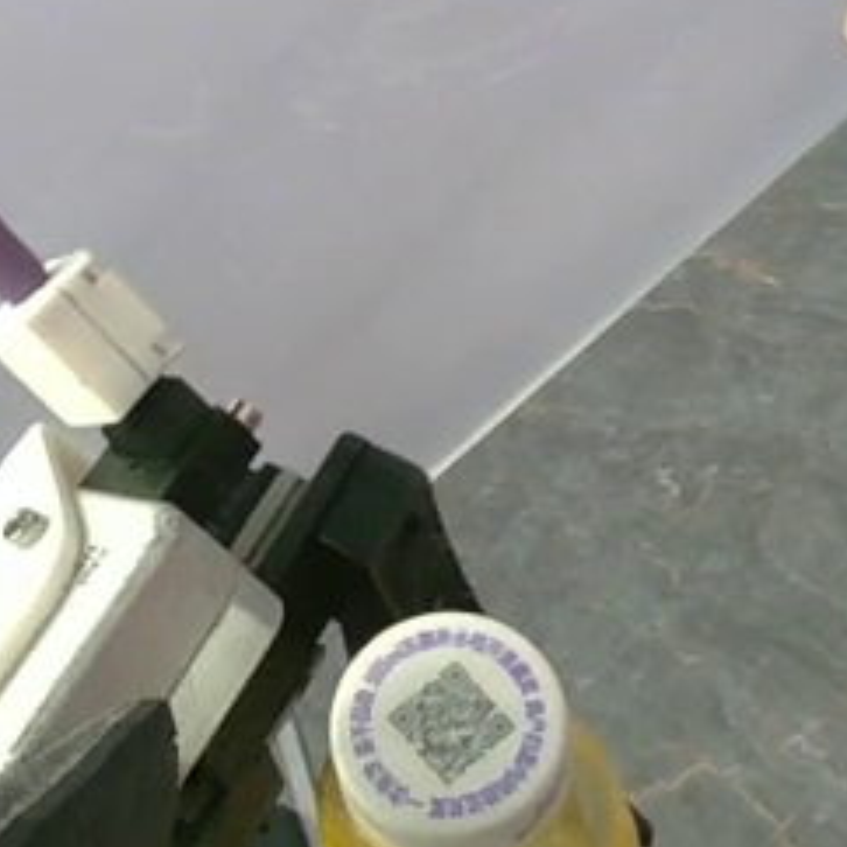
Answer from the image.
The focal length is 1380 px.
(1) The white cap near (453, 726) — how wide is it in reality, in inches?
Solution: 1.2
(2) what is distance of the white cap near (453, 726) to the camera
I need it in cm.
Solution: 16.7
